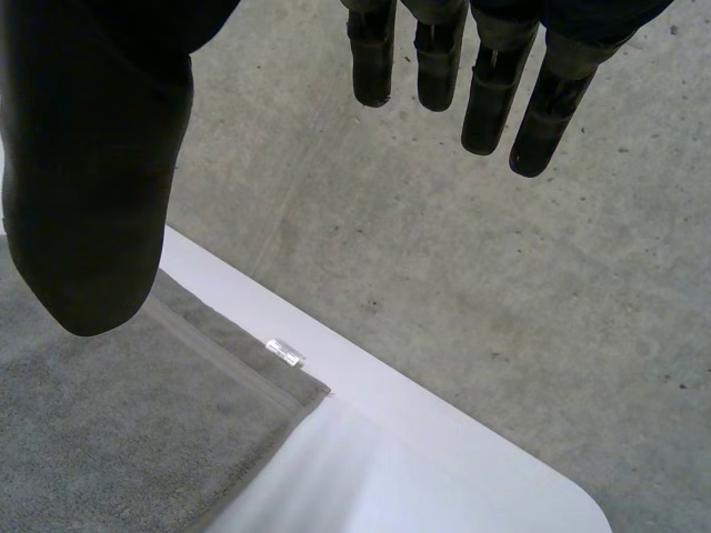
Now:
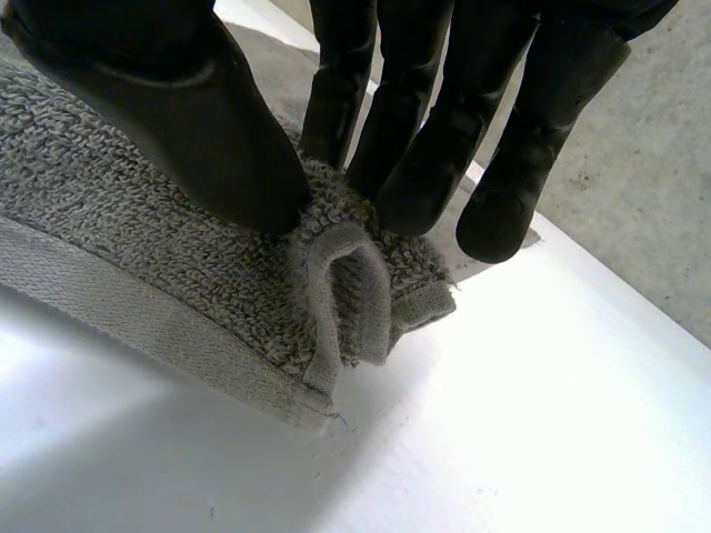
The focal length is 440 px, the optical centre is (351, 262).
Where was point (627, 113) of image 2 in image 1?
[392, 248]
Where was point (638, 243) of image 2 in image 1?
[425, 353]
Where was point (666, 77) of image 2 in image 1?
[413, 219]
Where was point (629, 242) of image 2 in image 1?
[419, 353]
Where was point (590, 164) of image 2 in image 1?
[375, 291]
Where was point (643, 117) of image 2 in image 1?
[405, 250]
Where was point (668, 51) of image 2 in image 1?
[409, 199]
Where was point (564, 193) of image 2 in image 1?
[361, 317]
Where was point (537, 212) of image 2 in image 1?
[341, 337]
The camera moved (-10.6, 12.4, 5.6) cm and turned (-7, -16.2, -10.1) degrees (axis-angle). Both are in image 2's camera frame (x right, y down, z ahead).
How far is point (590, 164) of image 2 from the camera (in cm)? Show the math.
Match in image 1: (375, 291)
Lens distortion: small
Corrected for the turn = (375, 291) rotated by (7, 16.2, 10.1) degrees = (504, 253)
Parallax in y = 253 − 164 = 89 px
Pixels from centre = 253 − 262 = -9 px
Depth = (focal length × move down − pixels from centre × move ahead) / parallax = (440 × 12.4 − (-9) × 5.6) / 89 = (5456 − (-50.4)) / 89 = 5506.4 / 89 = 61.9 cm
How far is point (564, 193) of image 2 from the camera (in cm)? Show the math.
Match in image 1: (361, 317)
Lens distortion: small
Corrected for the turn = (361, 317) rotated by (7, 16.2, 10.1) degrees = (483, 276)
Parallax in y = 276 − 193 = 83 px
Pixels from centre = 276 − 262 = 14 px
Depth = (focal length × move down − pixels from centre × move ahead) / parallax = (440 × 12.4 − 14 × 5.6) / 83 = (5456 − 78.4) / 83 = 5377.6 / 83 = 64.8 cm
